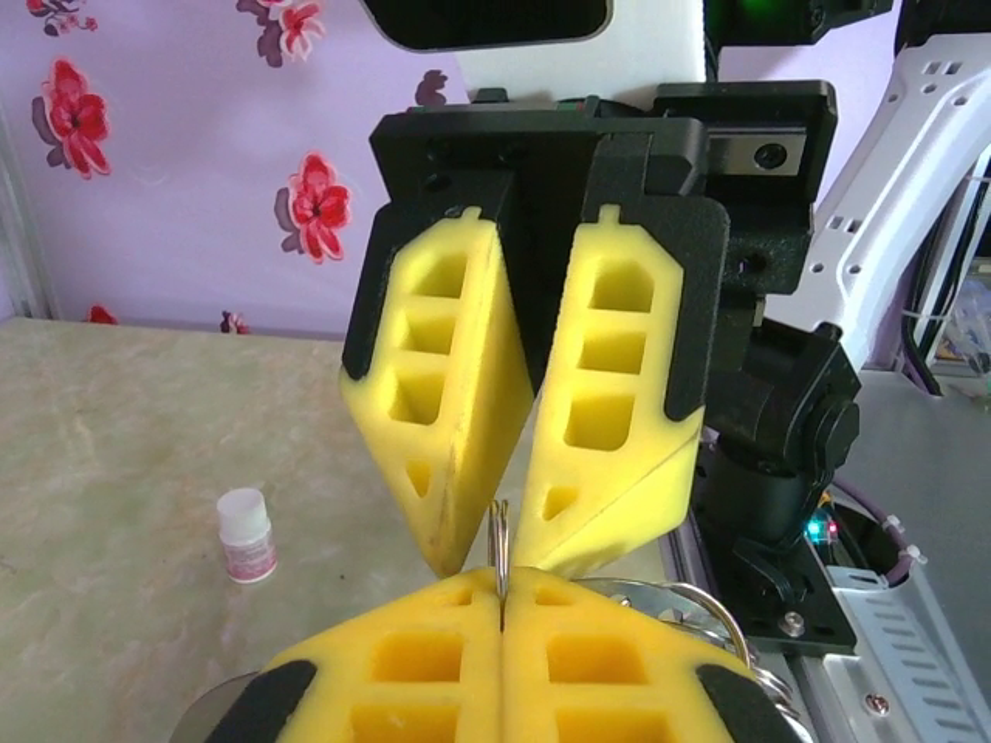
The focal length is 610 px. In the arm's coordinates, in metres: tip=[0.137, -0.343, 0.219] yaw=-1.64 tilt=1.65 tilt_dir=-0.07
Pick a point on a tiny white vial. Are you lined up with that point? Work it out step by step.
Tiny white vial: pixel (245, 527)
Going straight down, the gripper lands at: (502, 561)
Gap right in the image ≈ -0.143 m
Gap up in the image ≈ 0.200 m
Image right, in the arm's axes = (cos(yaw), sin(yaw)) = (cos(-1.64), sin(-1.64)) = (-0.069, -0.998)
Image up, in the arm's axes = (-sin(yaw), cos(yaw)) = (0.998, -0.069)
Move = gap right · image right + gap up · image up = -0.143 · (-0.069, -0.998) + 0.200 · (0.998, -0.069) = (0.209, 0.129) m
New position = tip + move = (0.137, -0.343) + (0.209, 0.129) = (0.346, -0.214) m
Distance to move = √(0.209² + 0.129²) = 0.246 m
Lined up (within 0.02 m)? 0.246 ≥ 0.02, so no
